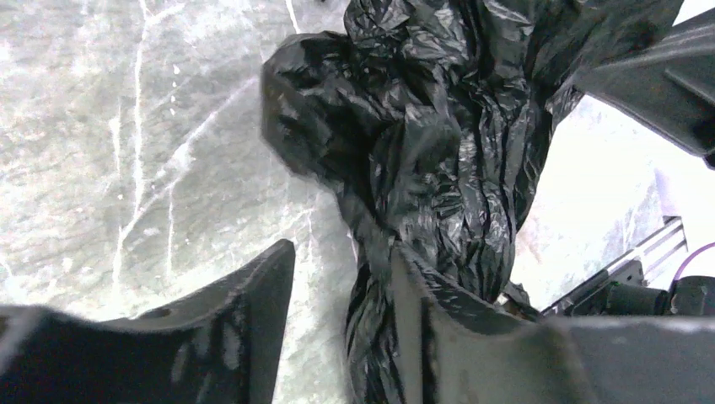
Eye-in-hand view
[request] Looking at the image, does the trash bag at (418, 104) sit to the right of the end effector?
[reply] Yes
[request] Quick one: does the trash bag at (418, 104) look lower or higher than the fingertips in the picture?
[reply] Higher
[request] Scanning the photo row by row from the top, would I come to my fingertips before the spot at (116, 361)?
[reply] Yes
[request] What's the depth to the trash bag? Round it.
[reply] 6 inches
